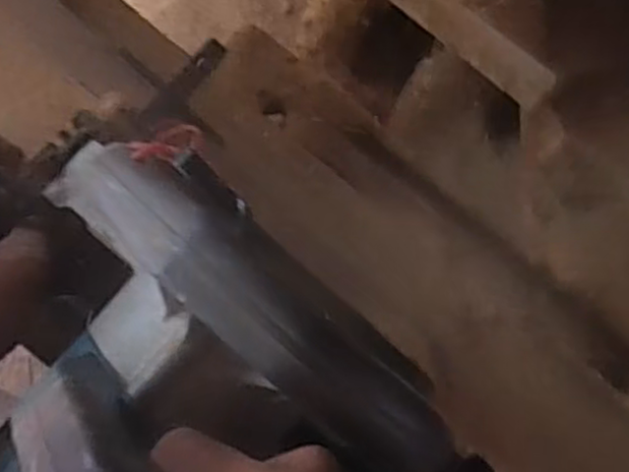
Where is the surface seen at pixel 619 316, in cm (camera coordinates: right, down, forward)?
(24.4, 6.5, 56.3)

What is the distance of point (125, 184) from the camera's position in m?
0.281

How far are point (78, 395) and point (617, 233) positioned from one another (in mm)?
447

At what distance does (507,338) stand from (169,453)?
1.128 ft

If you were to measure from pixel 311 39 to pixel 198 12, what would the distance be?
0.520 m

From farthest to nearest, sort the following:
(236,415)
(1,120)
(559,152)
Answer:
(559,152), (1,120), (236,415)

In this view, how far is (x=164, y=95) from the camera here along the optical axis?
0.394 m

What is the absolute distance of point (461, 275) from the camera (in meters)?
0.533

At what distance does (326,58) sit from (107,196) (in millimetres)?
365

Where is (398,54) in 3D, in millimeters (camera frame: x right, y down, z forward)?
(87, -187, 729)

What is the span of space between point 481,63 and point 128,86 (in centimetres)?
30.6

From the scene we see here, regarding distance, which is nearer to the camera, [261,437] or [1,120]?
[261,437]

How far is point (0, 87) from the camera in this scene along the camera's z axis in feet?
1.265

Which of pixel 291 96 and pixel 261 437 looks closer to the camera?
pixel 261 437

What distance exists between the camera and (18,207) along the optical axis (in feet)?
1.183

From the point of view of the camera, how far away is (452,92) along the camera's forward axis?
1.094 metres

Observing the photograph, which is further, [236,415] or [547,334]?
[547,334]

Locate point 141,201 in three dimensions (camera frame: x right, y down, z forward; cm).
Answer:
(-6.5, -1.3, 27.2)

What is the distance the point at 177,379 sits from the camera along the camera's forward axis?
0.283 meters

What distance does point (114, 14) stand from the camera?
0.475 meters

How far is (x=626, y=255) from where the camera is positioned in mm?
556

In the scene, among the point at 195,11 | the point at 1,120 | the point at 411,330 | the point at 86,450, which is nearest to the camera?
the point at 86,450

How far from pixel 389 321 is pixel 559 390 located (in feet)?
0.581
